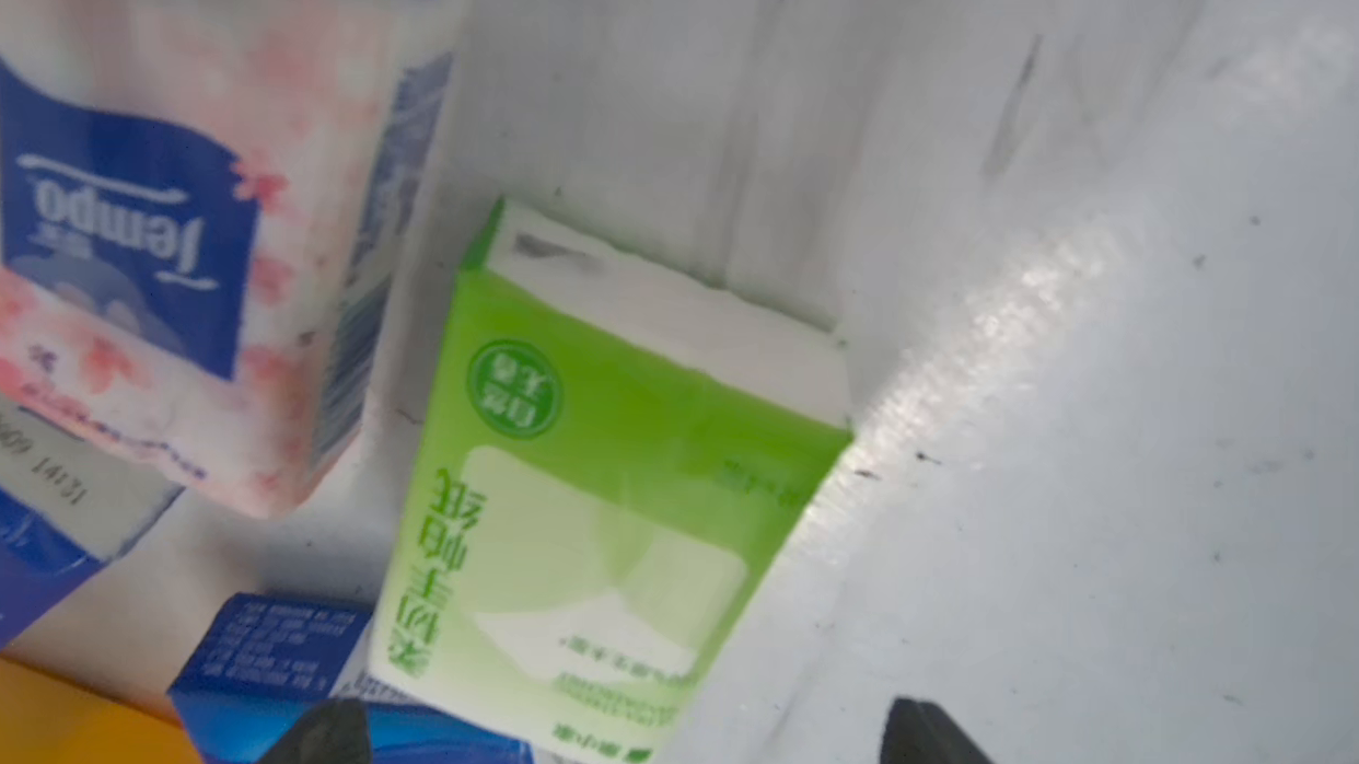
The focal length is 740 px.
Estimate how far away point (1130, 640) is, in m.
0.12
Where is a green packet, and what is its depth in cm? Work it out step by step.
Location: (602, 484)
Endpoints: (424, 429), (763, 577)
Size in the image = √((763 - 424)² + (577 - 429)²) = 370 px
Physical size ≈ 4.7 cm
Distance from the camera = focal length · physical size / size in the image = 740 · 4.7 / 370 = 9.4 cm
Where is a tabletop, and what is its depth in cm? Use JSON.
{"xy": [1047, 279], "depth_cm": 10.0}
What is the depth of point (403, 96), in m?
0.08
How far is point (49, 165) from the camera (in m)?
0.09
